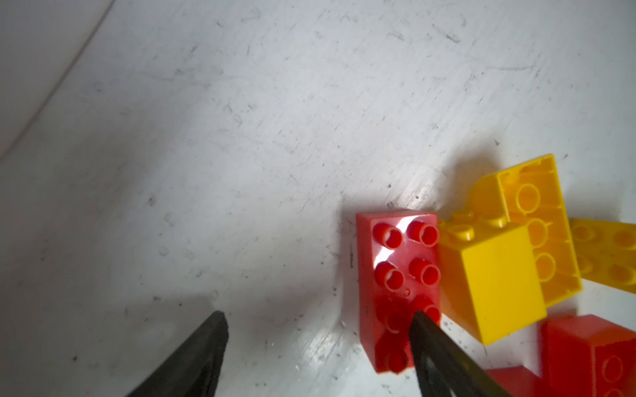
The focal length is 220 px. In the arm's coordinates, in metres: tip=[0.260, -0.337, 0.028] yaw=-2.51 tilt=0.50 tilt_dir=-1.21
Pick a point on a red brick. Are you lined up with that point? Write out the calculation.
Red brick: pixel (396, 275)
Spot straight below the gripper: (310, 304)
Offset right in the picture ≈ 0.033 m
Offset up in the picture ≈ 0.018 m
Picture right, in the arm's axes = (cos(yaw), sin(yaw)) = (cos(-2.51), sin(-2.51)) = (-0.807, -0.590)
Picture up, in the arm's axes = (-sin(yaw), cos(yaw)) = (0.590, -0.807)
Move = offset right × picture right + offset up × picture up = 0.033 × (-0.807, -0.590) + 0.018 × (0.590, -0.807) = (-0.016, -0.034) m
New position = tip + move = (0.260, -0.337) + (-0.016, -0.034) = (0.244, -0.371) m
Distance to move = √((-0.016)² + (-0.034)²) = 0.038 m
Lined up (within 0.02 m)? 0.038 ≥ 0.02, so no
